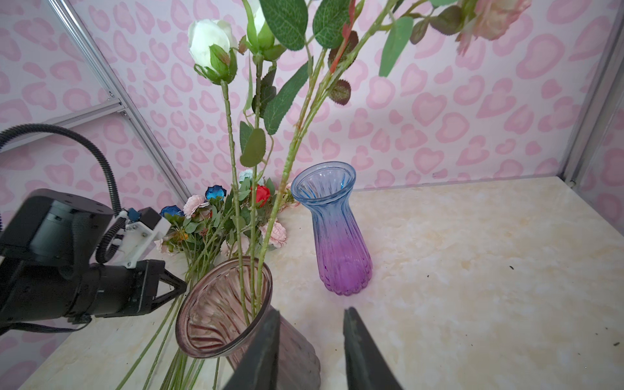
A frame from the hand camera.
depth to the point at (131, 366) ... 41.6 cm
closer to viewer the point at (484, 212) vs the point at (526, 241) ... The point at (526, 241)
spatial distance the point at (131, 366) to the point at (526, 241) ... 77.4 cm
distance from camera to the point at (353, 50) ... 16.6 cm
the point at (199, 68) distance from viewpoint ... 24.0 cm
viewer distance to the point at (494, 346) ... 29.8 cm
